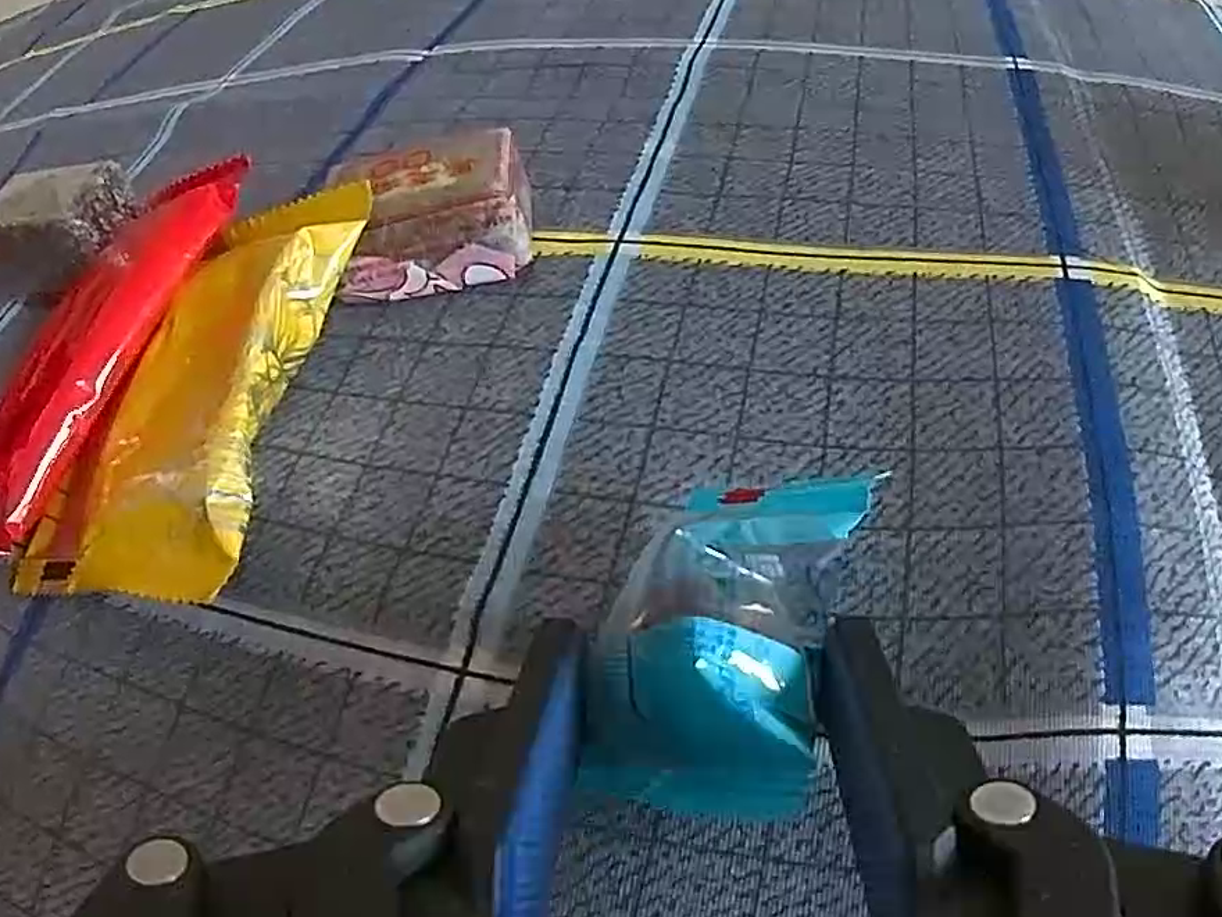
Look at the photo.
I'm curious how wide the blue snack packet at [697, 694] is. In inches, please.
Close to 1.1 inches.
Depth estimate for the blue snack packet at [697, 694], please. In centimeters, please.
I'd estimate 9.8 centimeters.
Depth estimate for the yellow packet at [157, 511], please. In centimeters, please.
It's roughly 13.3 centimeters from the lens.
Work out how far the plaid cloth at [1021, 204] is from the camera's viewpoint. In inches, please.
It's 7.9 inches away.
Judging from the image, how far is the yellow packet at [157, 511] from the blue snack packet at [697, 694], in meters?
Around 0.106 meters.
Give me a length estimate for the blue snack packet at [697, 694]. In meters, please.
I'd say 0.045 meters.
